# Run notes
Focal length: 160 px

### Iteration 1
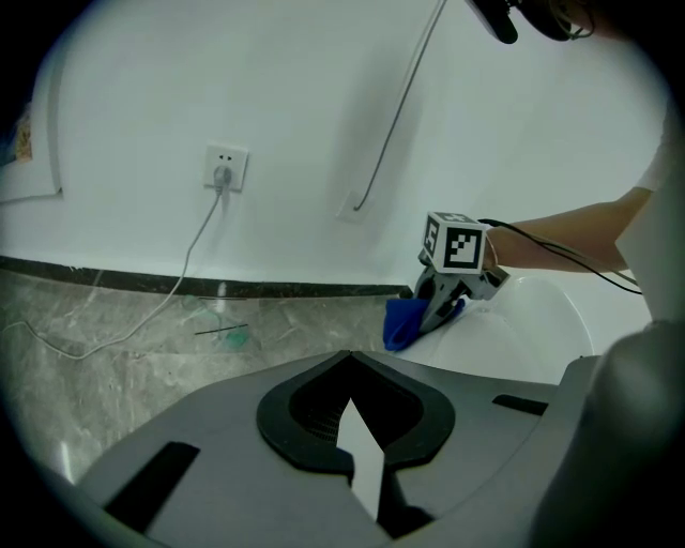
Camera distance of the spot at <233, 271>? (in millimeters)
about 435 millimetres
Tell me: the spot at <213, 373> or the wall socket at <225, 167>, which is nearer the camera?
the wall socket at <225, 167>

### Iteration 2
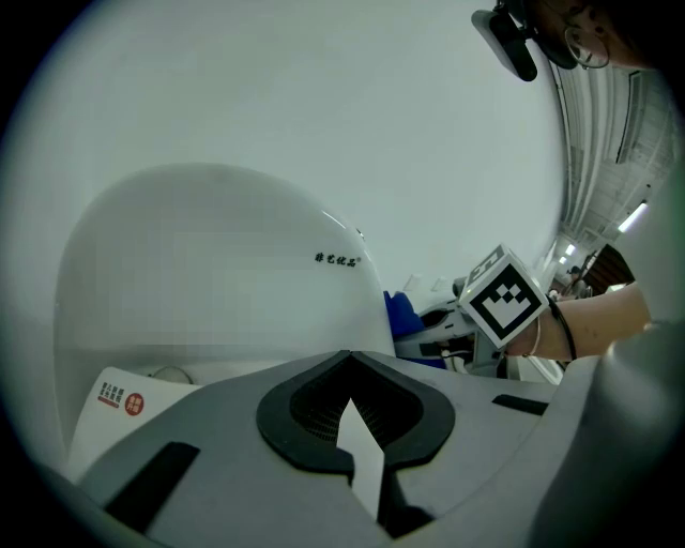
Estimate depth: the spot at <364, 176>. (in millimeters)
about 448 millimetres
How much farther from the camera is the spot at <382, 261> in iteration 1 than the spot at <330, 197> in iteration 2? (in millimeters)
239 millimetres
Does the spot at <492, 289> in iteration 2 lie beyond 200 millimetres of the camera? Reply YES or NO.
NO
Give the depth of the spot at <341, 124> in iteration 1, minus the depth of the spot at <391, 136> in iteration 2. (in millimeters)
-122 millimetres
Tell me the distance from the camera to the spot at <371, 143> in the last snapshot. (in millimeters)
about 397 millimetres
